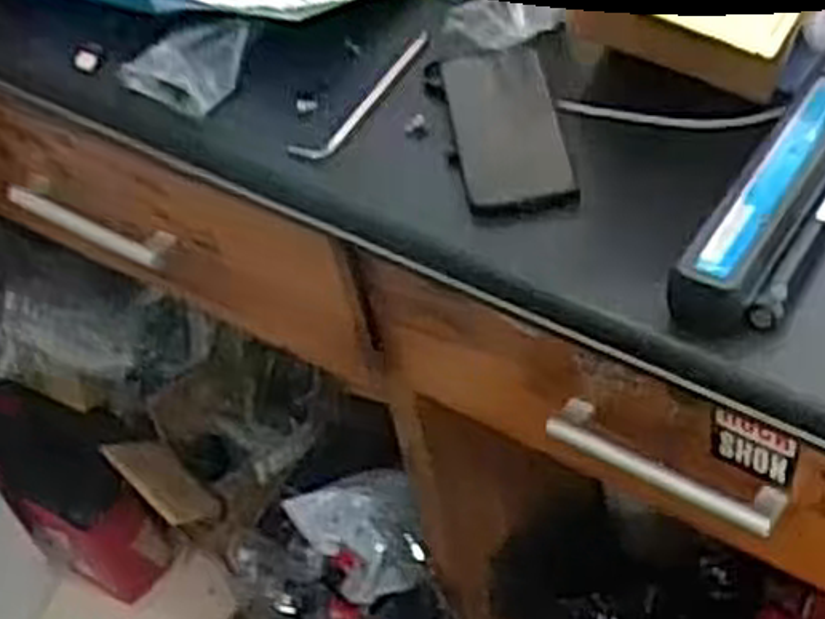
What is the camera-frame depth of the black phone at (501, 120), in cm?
90.4
